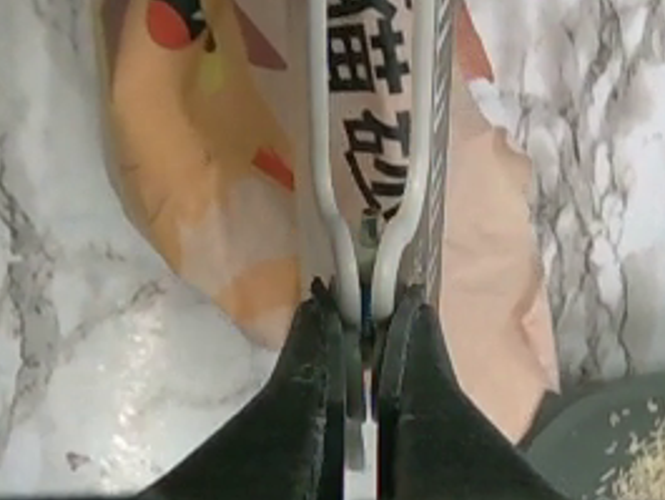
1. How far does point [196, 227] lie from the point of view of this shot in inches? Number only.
11.7
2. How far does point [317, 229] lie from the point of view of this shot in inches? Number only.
5.8
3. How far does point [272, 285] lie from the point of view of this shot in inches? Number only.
11.5
